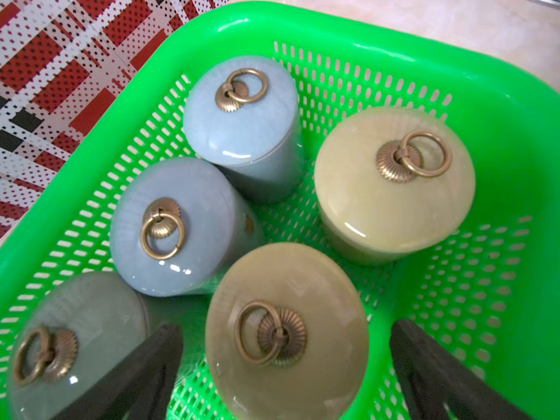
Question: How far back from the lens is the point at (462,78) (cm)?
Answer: 12.7 cm

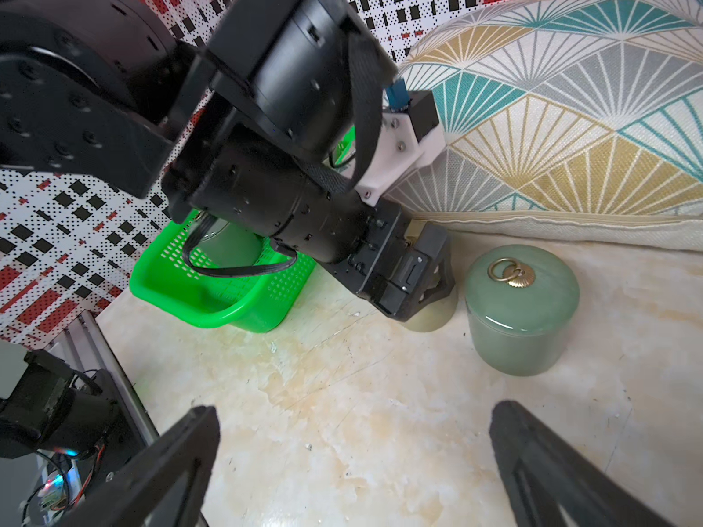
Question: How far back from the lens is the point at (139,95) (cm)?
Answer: 11.8 cm

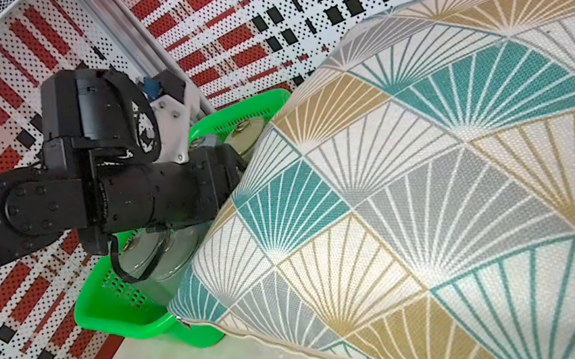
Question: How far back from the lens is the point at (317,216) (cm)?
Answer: 30.4 cm

